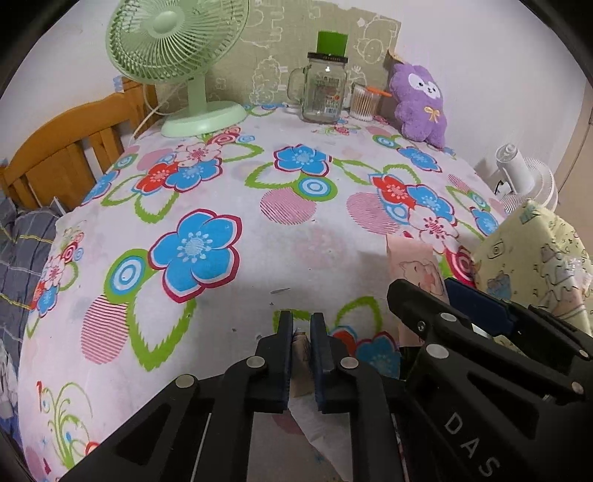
- Which would the camera see as farther away: the spot at pixel x=424, y=271 or the spot at pixel x=276, y=268?
= spot at pixel x=276, y=268
- What distance separates the spot at pixel x=310, y=248 from the camera, in m? Just the number.
= 0.184
- Between the spot at pixel x=135, y=199 and the spot at pixel x=168, y=242, which is nearer the lens?
= spot at pixel x=168, y=242
- I want to know how far the spot at pixel x=196, y=190 is from the camera. Give it in m. Just the number.
= 0.222
